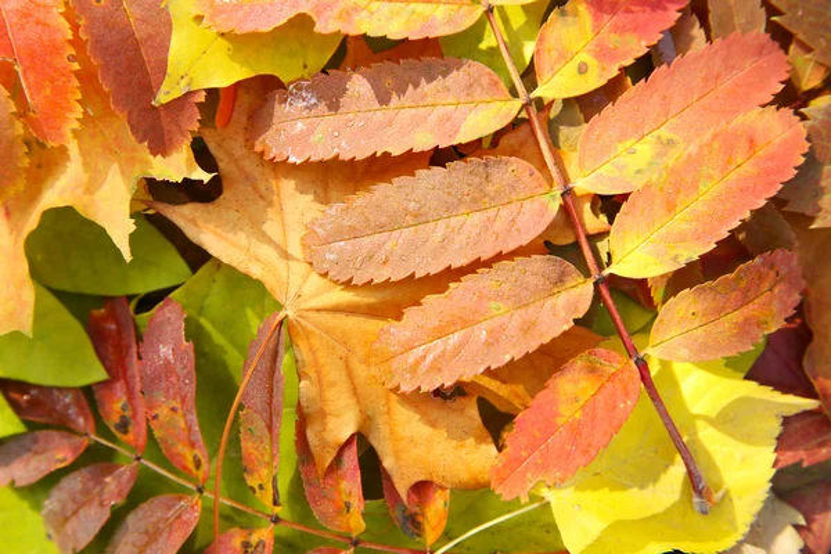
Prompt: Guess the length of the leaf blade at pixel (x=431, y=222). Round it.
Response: 5 cm

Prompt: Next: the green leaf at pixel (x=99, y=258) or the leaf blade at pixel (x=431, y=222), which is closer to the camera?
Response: the leaf blade

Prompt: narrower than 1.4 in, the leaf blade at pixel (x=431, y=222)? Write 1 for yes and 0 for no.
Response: 1

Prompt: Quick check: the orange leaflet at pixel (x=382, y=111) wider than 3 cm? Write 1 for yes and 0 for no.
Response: 0

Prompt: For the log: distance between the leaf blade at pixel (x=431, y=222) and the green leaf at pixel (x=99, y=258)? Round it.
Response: 8 cm

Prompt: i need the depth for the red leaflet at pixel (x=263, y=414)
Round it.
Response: 20 cm

